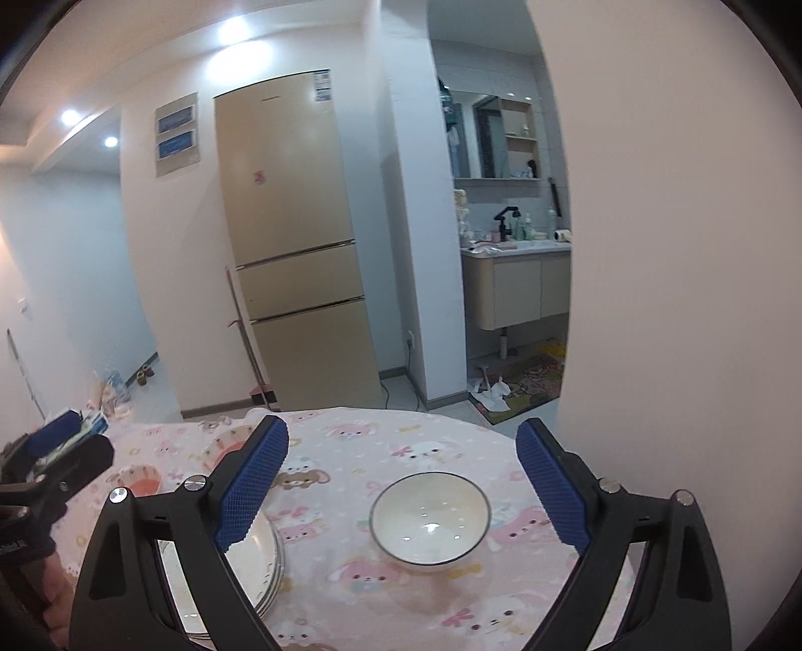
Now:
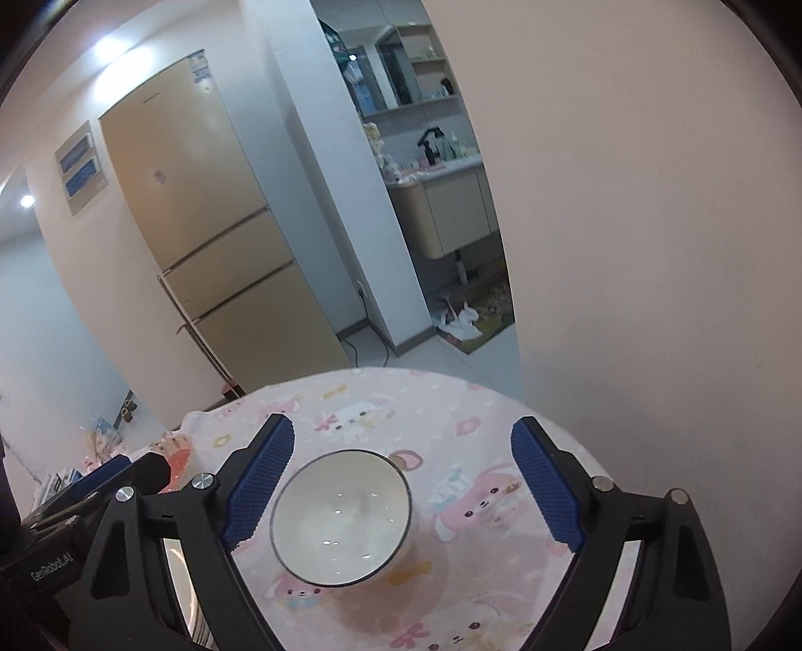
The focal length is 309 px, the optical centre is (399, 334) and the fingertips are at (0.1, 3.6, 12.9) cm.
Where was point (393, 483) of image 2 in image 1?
[475, 499]
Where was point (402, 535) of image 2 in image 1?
[479, 538]
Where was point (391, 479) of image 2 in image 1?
[474, 496]
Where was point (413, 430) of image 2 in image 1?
[476, 470]
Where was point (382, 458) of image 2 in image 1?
[469, 481]
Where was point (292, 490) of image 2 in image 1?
[391, 494]
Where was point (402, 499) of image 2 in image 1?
[482, 509]
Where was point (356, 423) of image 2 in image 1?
[428, 457]
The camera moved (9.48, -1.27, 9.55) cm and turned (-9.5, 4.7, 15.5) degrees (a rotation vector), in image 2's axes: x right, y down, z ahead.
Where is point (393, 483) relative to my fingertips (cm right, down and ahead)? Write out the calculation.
Match in image 1: (475, 499)
Lens distortion: too large to triangulate
Estimated depth: about 20.8 cm
Right of the camera: about -0.4 cm
Down from the camera: about 11.0 cm
From the fingertips = (right, down, depth) - fingertips = (-0.4, 11.0, 20.8) - (0.1, 3.6, 12.9) = (-0.5, 7.4, 7.9) cm
Between the fingers? no
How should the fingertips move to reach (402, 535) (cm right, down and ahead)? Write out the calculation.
Match in image 1: (479, 538)
Lens distortion: too large to triangulate
Estimated depth: about 16.8 cm
Right of the camera: about 0.2 cm
Down from the camera: about 12.9 cm
From the fingertips = (right, down, depth) - fingertips = (0.2, 12.9, 16.8) - (0.1, 3.6, 12.9) = (0.1, 9.3, 3.9) cm
Between the fingers? no
